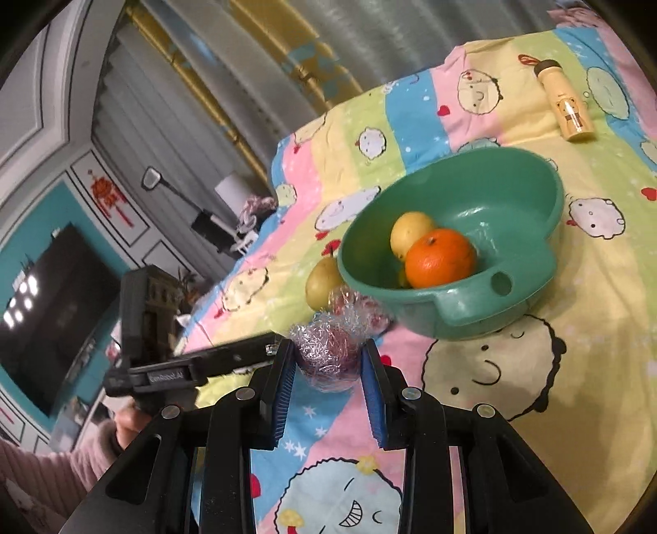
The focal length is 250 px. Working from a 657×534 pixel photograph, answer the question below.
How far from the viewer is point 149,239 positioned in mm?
2064

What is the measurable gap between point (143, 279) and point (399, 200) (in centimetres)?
26.9

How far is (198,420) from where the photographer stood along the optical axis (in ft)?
0.21

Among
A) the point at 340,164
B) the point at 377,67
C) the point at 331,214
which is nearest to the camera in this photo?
the point at 331,214

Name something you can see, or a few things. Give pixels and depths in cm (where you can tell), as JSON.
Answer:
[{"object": "pink sleeve", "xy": [61, 464]}, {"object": "green bowl", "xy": [455, 316], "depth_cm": 11.3}, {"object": "beige bottle", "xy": [564, 107]}, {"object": "yellow fruit", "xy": [410, 230], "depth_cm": 24.1}]

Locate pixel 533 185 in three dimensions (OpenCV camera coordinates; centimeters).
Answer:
(18.3, -8.4, 15.6)

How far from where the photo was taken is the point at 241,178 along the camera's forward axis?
1231 millimetres

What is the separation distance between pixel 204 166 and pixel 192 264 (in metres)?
1.26

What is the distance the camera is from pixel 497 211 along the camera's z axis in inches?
8.70

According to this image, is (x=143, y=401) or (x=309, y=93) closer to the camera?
(x=143, y=401)

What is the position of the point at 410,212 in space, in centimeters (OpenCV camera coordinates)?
(8.9, -7.2, 25.2)

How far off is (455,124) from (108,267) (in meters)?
2.73

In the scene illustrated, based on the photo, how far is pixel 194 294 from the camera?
224.5 cm

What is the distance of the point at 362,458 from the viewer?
0.459 ft

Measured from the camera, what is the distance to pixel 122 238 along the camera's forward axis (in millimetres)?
1870

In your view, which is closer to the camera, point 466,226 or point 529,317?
point 529,317

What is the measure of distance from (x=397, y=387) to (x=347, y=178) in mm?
598

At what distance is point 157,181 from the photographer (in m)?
1.19
